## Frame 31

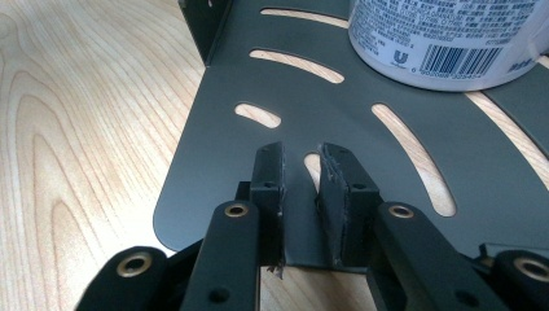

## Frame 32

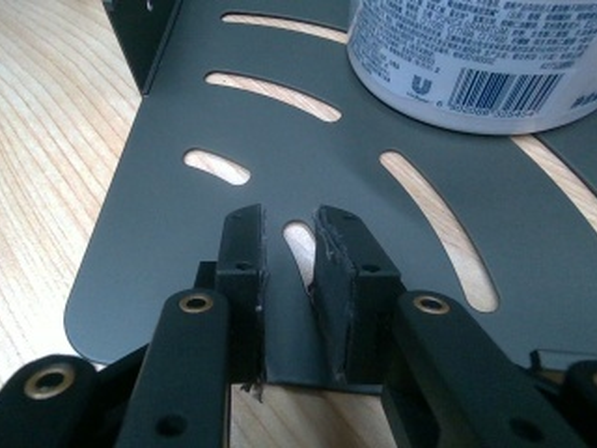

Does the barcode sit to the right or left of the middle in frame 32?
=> right
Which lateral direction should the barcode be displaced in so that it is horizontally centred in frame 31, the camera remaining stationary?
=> left
